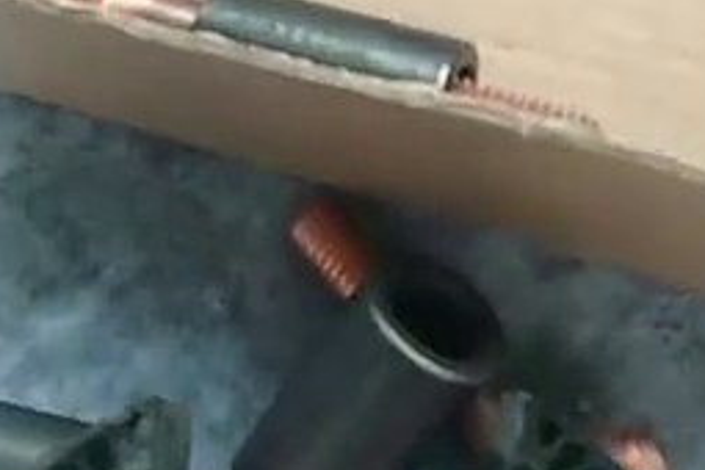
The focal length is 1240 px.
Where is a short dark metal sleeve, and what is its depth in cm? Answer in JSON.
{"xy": [333, 37], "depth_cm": 15.2}
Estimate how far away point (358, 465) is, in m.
0.14
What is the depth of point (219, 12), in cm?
15.6
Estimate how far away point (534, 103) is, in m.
0.15
